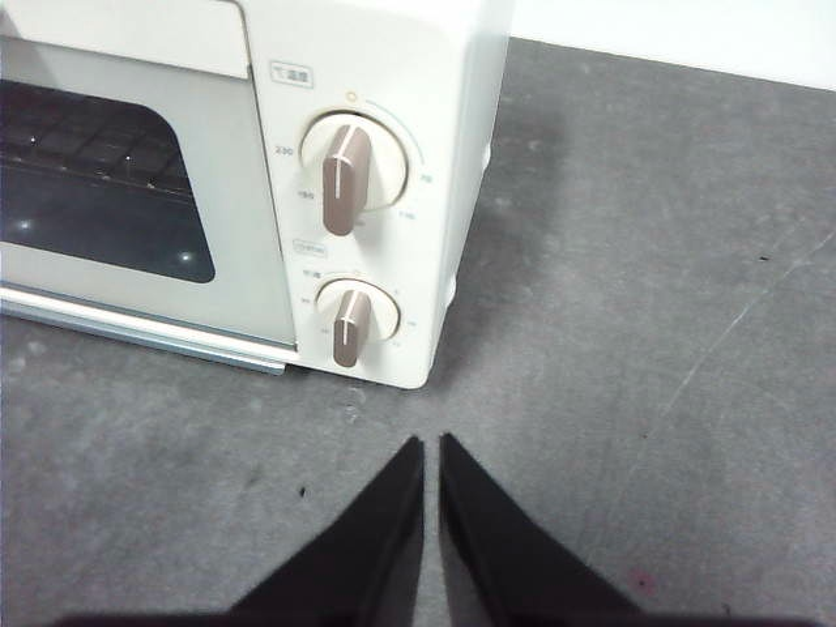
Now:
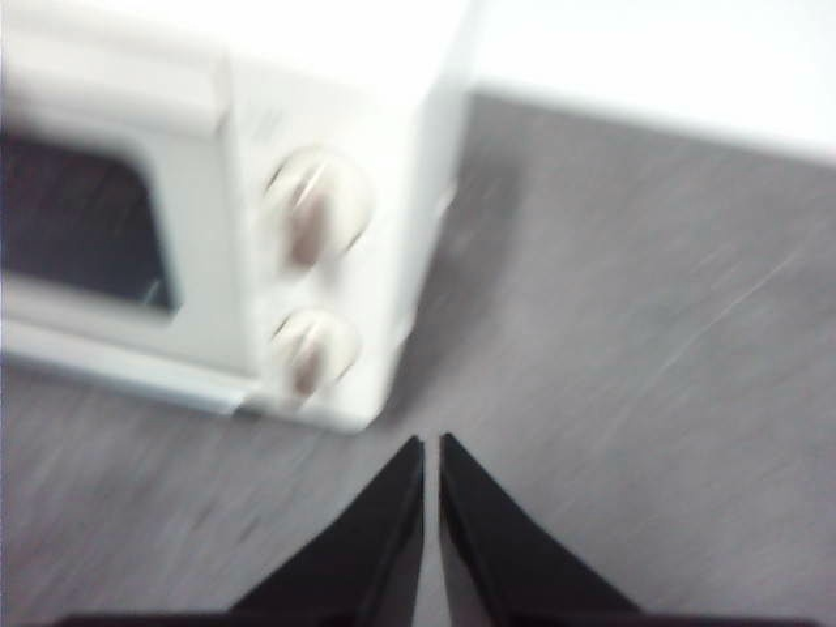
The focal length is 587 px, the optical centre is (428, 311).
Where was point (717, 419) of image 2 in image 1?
[783, 384]
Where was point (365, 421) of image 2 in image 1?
[409, 388]
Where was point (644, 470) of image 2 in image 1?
[706, 437]
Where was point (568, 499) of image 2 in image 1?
[626, 467]
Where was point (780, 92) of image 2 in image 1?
out of view
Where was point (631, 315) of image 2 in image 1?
[688, 274]
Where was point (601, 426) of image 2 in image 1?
[659, 391]
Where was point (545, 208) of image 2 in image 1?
[593, 161]
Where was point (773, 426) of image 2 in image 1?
out of view
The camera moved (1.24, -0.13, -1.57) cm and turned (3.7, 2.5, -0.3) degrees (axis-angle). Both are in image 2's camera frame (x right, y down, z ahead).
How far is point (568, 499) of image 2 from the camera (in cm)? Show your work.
Match in image 1: (626, 467)
Lens distortion: small
Without the rotation = (626, 467) rotated by (-3.7, -2.5, 0.3) degrees = (600, 507)
Shift in x = 600 - 568 = 32 px
Pixels from centre = 600 - 428 = 172 px
Depth = (focal length * move right - pixels from centre * move ahead) / shift = (587 * 1.24 - 172 * (-1.57)) / 32 = (727.88 - (-270.04)) / 32 = 997.92 / 32 = 31.2 cm
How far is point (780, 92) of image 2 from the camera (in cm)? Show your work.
Match in image 1: out of view, so can't triangulate
Depth ~ 59.4 cm
